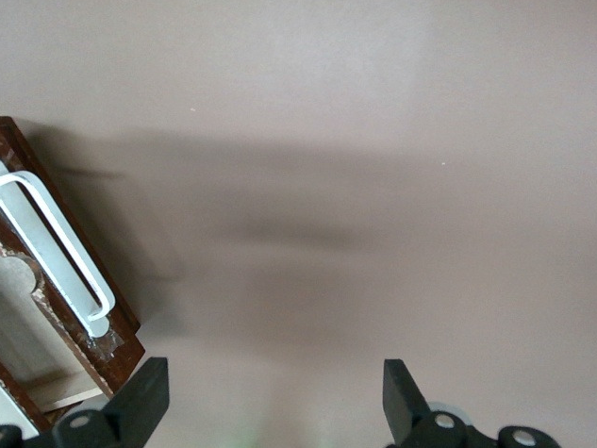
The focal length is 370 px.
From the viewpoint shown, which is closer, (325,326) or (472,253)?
(472,253)

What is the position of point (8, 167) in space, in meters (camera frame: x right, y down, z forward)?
(-0.324, -0.063, 0.409)

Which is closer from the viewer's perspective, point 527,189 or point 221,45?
point 221,45

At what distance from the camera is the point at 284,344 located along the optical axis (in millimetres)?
604

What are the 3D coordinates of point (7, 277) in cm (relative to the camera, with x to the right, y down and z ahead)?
(-31.0, 5.7, 38.8)

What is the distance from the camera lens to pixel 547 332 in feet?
1.862

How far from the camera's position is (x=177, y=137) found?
48.8cm

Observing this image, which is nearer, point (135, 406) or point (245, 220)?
point (135, 406)

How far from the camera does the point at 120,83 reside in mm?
467

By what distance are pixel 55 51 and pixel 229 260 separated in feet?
1.143

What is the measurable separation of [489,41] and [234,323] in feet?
1.721

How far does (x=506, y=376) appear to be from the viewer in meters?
0.604

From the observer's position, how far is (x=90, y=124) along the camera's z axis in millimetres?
487

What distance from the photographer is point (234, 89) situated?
1.515 ft

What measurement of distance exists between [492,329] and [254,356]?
0.390m

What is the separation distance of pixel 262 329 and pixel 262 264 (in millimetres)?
120

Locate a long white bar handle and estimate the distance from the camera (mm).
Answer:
[52, 245], 392 mm

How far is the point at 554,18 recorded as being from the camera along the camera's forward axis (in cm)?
41.5
